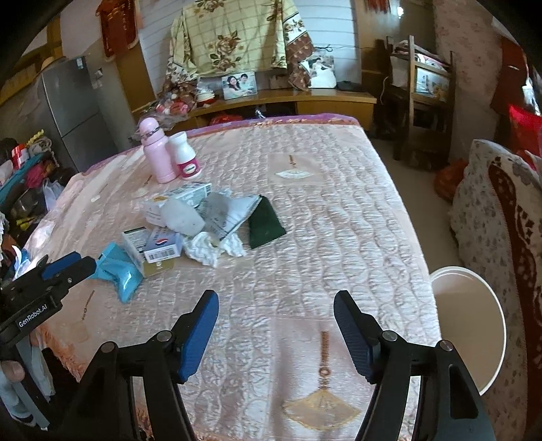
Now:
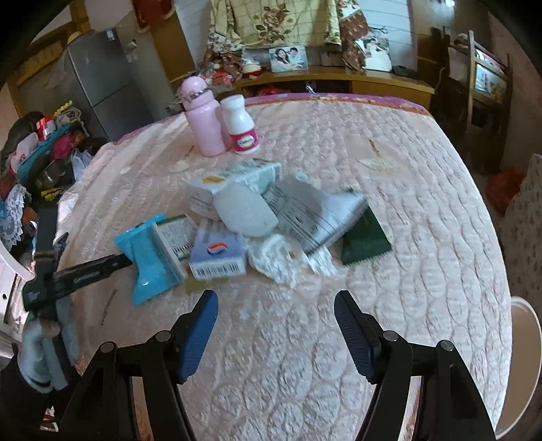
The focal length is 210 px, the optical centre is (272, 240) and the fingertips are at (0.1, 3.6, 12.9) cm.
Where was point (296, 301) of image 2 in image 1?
[218, 276]
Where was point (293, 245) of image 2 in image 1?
[212, 237]
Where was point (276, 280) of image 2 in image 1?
[203, 262]
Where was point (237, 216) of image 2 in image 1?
[174, 220]
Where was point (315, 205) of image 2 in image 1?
[225, 207]
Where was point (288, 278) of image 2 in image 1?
[211, 261]
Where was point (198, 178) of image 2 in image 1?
[152, 199]
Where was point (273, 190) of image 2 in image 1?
[203, 203]
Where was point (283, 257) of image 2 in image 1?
[207, 246]
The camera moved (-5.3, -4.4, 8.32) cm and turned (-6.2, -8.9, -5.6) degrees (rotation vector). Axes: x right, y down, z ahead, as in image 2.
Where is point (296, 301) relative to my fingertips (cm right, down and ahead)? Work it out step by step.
In image 1: (218, 276)
Lens distortion: small
Corrected for the turn = (218, 276) rotated by (6.2, 8.9, 5.6) degrees = (250, 249)
Shift in y = 249 - 301 = -52 px
Pixels from centre = 249 - 240 = 9 px
Depth = (focal length * move down - pixels from centre * move ahead) / shift = (210 * (-4.4) - 9 * 8.32) / (-52) = (-924 - 74.88) / (-52) = -998.88 / (-52) = 19.2 cm
Right of the camera = (x - centre x) * depth / focal length = (296 - 272) * 19.2 / 210 = 2.2 cm
Down from the camera = (y - centre y) * depth / focal length = (301 - 240) * 19.2 / 210 = 5.6 cm
Offset = (right, down, depth) - fingertips = (2.2, 5.6, 19.2) - (0.1, 3.6, 12.9) = (2.1, 2.0, 6.3) cm
If I closed now, would that point be between the fingertips? no
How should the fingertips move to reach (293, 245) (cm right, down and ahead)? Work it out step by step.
In image 1: (212, 237)
Lens distortion: small
Corrected for the turn = (212, 237) rotated by (6.2, 8.9, 5.6) degrees = (247, 210)
Shift in x = 247 - 293 = -46 px
Pixels from centre = 247 - 272 = -25 px
Depth = (focal length * move right - pixels from centre * move ahead) / shift = (210 * (-5.3) - (-25) * 8.32) / (-46) = (-1113 - (-208)) / (-46) = -905 / (-46) = 19.7 cm
Right of the camera = (x - centre x) * depth / focal length = (293 - 272) * 19.7 / 210 = 2.0 cm
Down from the camera = (y - centre y) * depth / focal length = (245 - 240) * 19.7 / 210 = 0.5 cm
Offset = (right, down, depth) - fingertips = (2.0, 0.5, 19.7) - (0.1, 3.6, 12.9) = (1.9, -3.1, 6.8) cm
If I closed now, would that point be between the fingertips? no
